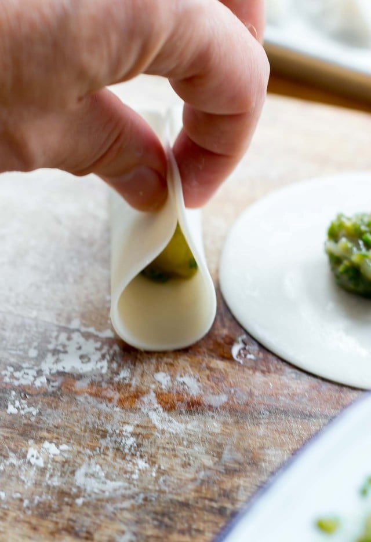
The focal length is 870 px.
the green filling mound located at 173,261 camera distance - 22.6 centimetres
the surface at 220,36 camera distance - 17.7 centimetres
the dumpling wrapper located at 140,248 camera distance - 21.9 centimetres
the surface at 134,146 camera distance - 20.1 centimetres
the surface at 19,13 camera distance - 15.7 centimetres
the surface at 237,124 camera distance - 19.7 centimetres
